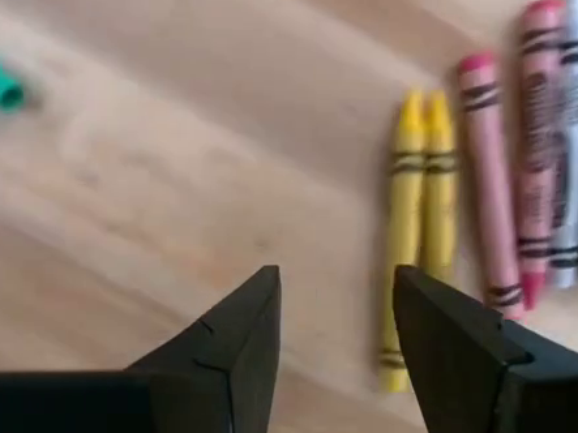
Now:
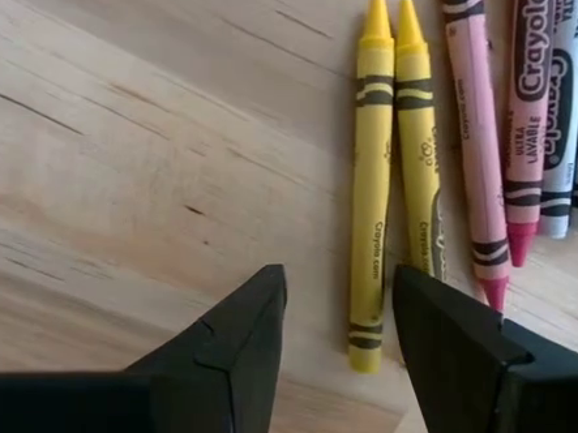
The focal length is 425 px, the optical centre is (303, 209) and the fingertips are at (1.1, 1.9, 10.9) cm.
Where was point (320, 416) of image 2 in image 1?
[356, 428]
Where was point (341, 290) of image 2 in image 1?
[376, 318]
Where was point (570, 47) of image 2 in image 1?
[566, 132]
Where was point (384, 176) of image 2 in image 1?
[412, 228]
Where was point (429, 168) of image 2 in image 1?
[450, 221]
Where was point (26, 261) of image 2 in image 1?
[138, 277]
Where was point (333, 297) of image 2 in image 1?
[370, 325]
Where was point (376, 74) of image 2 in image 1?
[409, 150]
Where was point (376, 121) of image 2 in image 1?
[408, 185]
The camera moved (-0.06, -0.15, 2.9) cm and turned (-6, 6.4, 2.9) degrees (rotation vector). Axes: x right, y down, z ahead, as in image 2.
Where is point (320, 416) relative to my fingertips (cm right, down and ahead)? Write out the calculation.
Match in image 1: (356, 428)
Lens distortion: small
Without the rotation = (356, 428) rotated by (6, -6.4, -2.9) degrees = (316, 371)
Disparity in y = 371 − 416 = -45 px
Pixels from centre = 371 − 209 = 162 px
Depth = (focal length × move down − pixels from centre × move ahead) ÷ disparity = (425 × (-0.15) − 162 × 2.9) ÷ (-45) = (-63.75 − 469.8) ÷ (-45) = -533.55 ÷ (-45) = 11.9 cm
Right of the camera = (x − centre x) × depth ÷ focal length = (320 − 303) × 11.9 ÷ 425 = 0.5 cm
Down from the camera = (y − centre y) × depth ÷ focal length = (416 − 209) × 11.9 ÷ 425 = 5.8 cm
From the fingertips = (right, down, depth) − fingertips = (0.5, 5.8, 11.9) − (1.1, 1.9, 10.9) = (-0.6, 3.9, 1.0) cm
If I closed now, would that point be between the fingertips? no
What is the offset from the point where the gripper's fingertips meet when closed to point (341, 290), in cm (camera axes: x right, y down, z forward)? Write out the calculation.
Match in image 1: (376, 318)
Lens distortion: small
Without the rotation = (376, 318) rotated by (6, -6.4, -2.9) degrees = (331, 268)
Disparity in y = 268 − 290 = -22 px
Pixels from centre = 268 − 209 = 59 px
Depth = (focal length × move down − pixels from centre × move ahead) ÷ disparity = (425 × (-0.15) − 59 × 2.9) ÷ (-22) = (-63.75 − 171.1) ÷ (-22) = -234.85 ÷ (-22) = 10.7 cm
Right of the camera = (x − centre x) × depth ÷ focal length = (341 − 303) × 10.7 ÷ 425 = 1.0 cm
Down from the camera = (y − centre y) × depth ÷ focal length = (290 − 209) × 10.7 ÷ 425 = 2.0 cm
From the fingertips = (right, down, depth) − fingertips = (1.0, 2.0, 10.7) − (1.1, 1.9, 10.9) = (-0.1, 0.1, -0.2) cm
If I closed now, would that point be between the fingertips? yes
